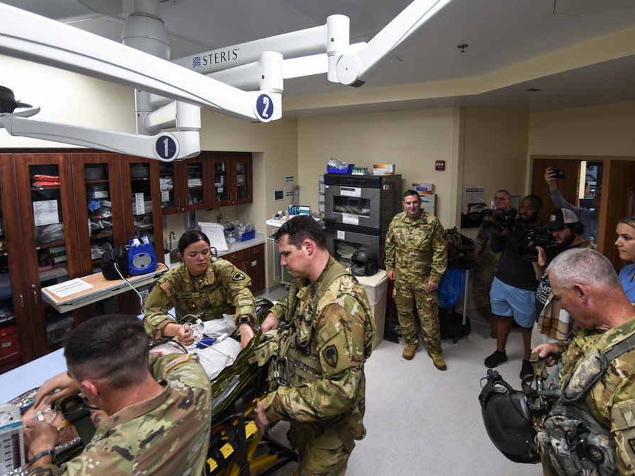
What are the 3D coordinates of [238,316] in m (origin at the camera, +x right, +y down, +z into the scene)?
(-0.46, 0.46, 2.20)

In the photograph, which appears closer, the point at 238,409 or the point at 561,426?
the point at 561,426

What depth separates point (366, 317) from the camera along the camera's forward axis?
1583 millimetres

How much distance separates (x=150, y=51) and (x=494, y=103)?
386 centimetres

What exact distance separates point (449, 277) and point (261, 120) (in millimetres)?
3325

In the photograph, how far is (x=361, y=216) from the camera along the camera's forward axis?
4317 mm

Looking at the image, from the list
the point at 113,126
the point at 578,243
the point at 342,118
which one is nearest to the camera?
the point at 578,243

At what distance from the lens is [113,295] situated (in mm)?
3180

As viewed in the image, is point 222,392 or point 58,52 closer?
point 58,52

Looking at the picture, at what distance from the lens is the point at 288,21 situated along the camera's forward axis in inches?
86.3

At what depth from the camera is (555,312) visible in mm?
2370

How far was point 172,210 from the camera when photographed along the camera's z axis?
4121 millimetres

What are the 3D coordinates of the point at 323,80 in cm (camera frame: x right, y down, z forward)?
(5, -146, 348)

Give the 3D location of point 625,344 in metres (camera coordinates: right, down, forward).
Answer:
(1.00, 0.35, 1.24)

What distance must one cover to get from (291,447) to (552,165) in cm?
444

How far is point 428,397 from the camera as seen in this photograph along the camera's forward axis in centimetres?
308

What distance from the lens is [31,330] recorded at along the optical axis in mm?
3022

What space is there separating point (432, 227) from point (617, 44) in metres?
1.79

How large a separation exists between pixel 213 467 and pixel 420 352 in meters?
2.68

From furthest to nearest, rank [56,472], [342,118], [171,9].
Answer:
[342,118] → [171,9] → [56,472]

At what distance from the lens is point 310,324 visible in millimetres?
1652

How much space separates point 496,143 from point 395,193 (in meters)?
1.34

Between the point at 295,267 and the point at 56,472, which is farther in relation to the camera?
the point at 295,267
